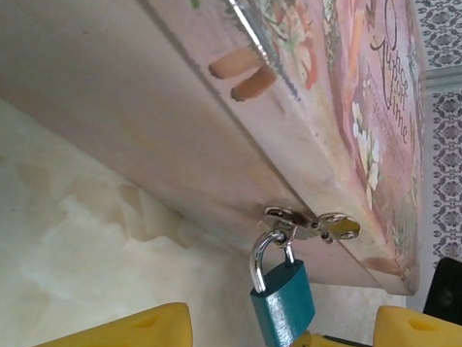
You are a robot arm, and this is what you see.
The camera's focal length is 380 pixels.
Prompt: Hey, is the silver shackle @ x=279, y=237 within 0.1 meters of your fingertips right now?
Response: Yes.

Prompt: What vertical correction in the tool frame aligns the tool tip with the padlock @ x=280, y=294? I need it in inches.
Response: Down: 0.8 inches.

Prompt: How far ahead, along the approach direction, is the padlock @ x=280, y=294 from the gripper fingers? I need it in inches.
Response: 1.3 inches.

